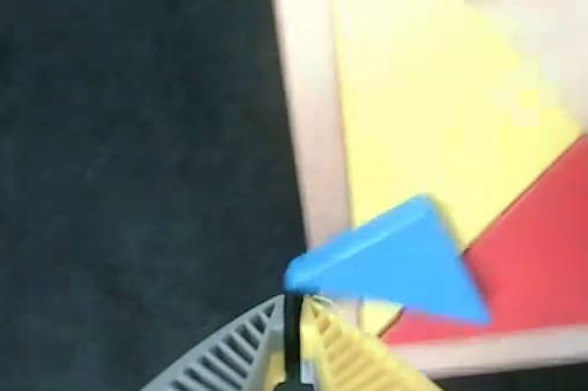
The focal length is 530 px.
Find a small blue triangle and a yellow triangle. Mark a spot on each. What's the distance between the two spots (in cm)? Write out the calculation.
Small blue triangle: pixel (398, 259), depth ≈ 12.2 cm
Yellow triangle: pixel (451, 118), depth ≈ 11.1 cm
Offset in the image plane ≈ 3.1 cm
Depth offset = 12.2 − 11.1 = 1.1 cm
Total distance = √(offset in the image plane² + depth offset²) = √(3.1² + 1.1²) = 3.3 cm
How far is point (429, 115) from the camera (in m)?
0.111
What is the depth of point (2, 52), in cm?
11.5
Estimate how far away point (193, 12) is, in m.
0.111
